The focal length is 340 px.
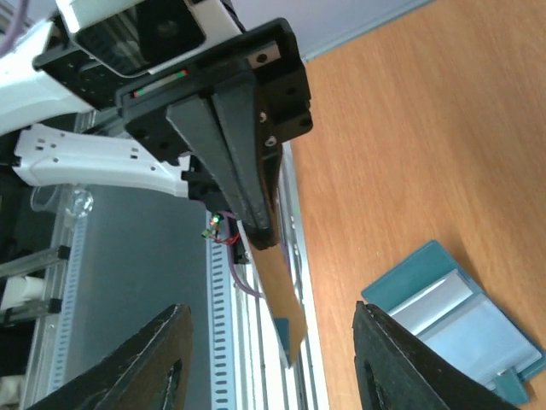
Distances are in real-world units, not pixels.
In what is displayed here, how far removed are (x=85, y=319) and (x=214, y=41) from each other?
655 millimetres

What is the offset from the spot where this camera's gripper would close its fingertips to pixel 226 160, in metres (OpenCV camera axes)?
(-0.021, -0.053, 0.061)

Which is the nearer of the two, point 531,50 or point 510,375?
point 510,375

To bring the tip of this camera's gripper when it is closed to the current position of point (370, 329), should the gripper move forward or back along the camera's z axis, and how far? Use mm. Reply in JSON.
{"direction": "back", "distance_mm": 17}

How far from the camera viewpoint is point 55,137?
0.39 meters

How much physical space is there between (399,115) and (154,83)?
1.302 ft

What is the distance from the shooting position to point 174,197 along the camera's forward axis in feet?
2.10

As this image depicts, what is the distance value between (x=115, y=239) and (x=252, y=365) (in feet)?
1.30

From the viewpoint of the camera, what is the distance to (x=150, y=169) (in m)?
0.41

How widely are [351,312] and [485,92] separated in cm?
33.1

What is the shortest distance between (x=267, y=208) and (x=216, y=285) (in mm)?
400

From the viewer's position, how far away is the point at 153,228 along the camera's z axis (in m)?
0.64

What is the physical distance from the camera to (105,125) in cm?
77.1

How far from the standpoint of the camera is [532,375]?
1.032ft

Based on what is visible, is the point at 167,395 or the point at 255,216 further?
the point at 255,216

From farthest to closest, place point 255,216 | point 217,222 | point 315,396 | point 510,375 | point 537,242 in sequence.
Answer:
point 217,222 > point 315,396 > point 537,242 > point 510,375 > point 255,216

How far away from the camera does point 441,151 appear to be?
432 millimetres

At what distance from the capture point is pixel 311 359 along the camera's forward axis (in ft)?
1.39

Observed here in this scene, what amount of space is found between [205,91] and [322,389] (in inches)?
15.00

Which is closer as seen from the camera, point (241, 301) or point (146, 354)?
point (146, 354)

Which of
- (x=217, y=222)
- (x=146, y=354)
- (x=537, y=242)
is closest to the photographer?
(x=146, y=354)

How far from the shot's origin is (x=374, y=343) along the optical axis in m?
0.08

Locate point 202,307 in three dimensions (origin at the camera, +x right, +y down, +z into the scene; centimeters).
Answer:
(-10.6, 16.4, 52.1)

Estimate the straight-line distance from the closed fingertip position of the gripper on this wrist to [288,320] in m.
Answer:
0.08

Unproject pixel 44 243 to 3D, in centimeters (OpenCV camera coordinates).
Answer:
(-60.2, 10.8, 88.6)

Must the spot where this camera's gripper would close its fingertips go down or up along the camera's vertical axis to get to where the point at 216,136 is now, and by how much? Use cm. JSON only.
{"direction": "up", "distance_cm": 6.5}

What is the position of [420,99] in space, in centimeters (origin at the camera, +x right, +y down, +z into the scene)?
(21.1, -14.5, 47.1)
